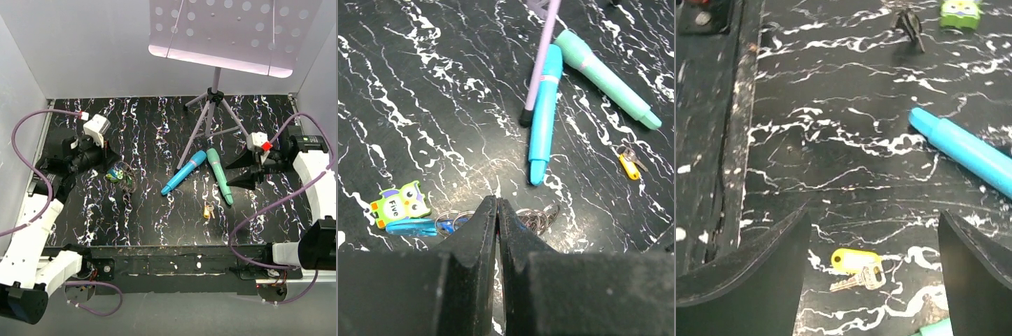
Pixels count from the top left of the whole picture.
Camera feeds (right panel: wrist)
Q: Which way, and how far, should the hand shift sideways to be centered on the yellow key located at (856, 267)? I need it in centimeters. Round it.
A: 2 cm to the left
Q: how far forward along the gripper's axis is the yellow key located at (856, 267) relative to the finger tips
[1] 8 cm [2] 6 cm
A: 1
